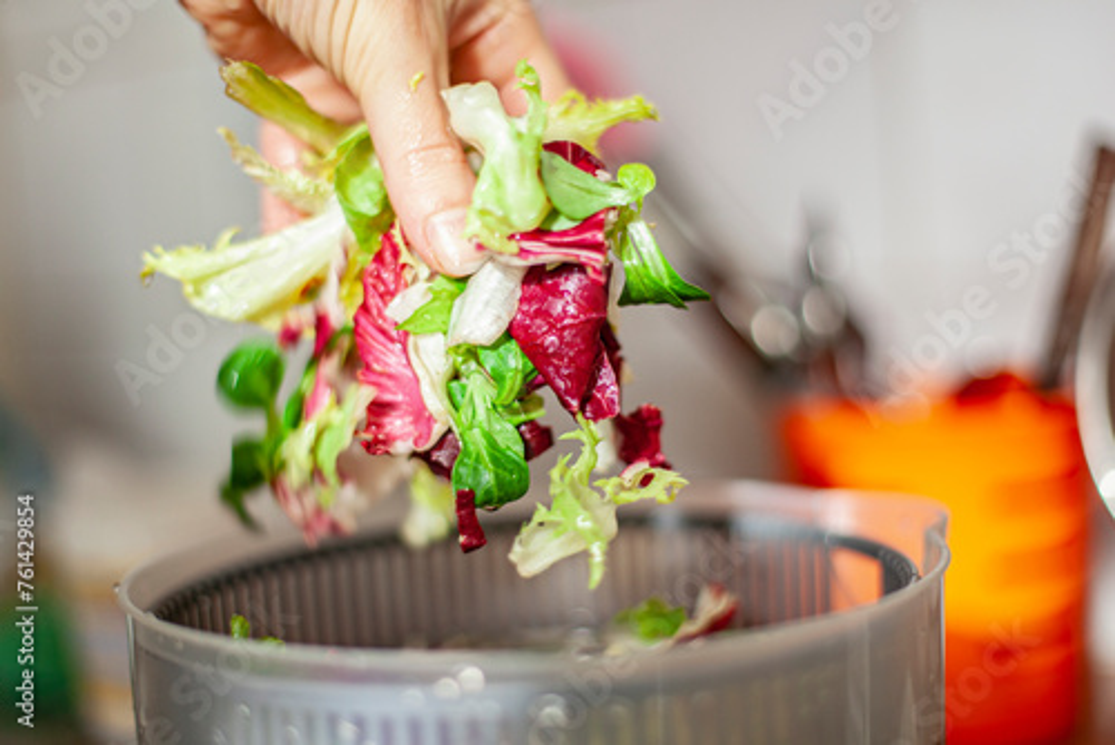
The estimated width of the green lettuce leaf located at (255, 268) is 0.022 m.
The segment joining the red radicchio leaf located at (389, 362) and the green lettuce leaf located at (255, 268) has a length of 0.049 m.
From where the picture was taken, the red radicchio leaf located at (389, 362) is about 0.368 m away.
